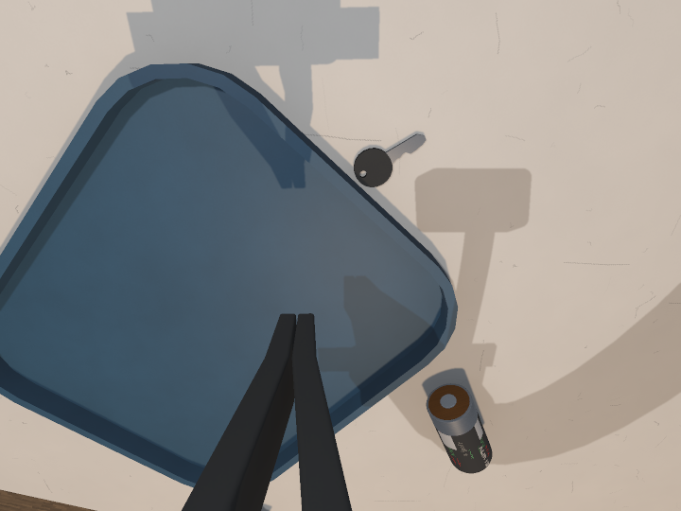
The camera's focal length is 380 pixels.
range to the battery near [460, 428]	10.4 in
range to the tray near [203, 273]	9.4 in
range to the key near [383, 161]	8.3 in
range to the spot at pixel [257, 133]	8.0 in
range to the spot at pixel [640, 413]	12.2 in
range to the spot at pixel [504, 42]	7.4 in
